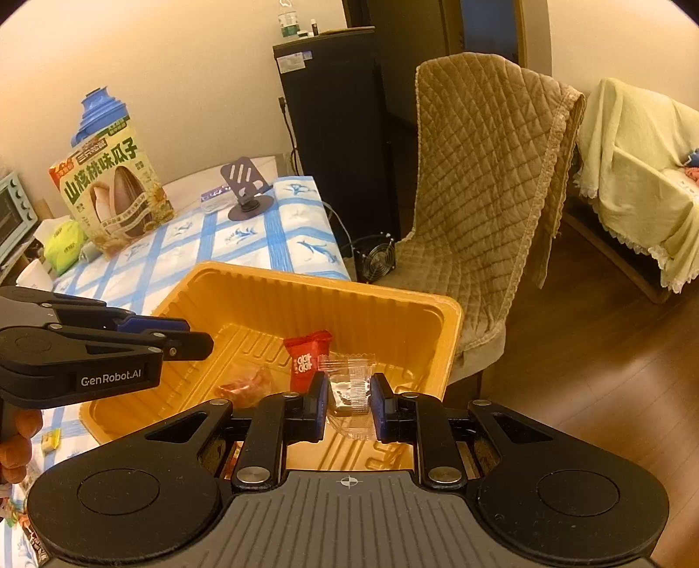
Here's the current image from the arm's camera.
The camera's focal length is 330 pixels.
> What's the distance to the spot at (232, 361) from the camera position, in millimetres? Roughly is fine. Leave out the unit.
309
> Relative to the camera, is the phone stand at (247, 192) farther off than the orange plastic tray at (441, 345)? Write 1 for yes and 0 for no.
1
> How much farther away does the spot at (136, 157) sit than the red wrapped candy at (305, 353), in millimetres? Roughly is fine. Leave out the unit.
223
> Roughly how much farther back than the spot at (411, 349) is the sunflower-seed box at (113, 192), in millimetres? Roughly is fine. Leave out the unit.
233
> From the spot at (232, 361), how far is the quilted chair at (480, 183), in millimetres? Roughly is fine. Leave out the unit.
571
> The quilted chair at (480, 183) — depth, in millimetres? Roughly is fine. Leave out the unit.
602
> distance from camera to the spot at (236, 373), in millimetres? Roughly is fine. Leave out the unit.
297
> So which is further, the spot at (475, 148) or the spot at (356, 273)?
spot at (356, 273)
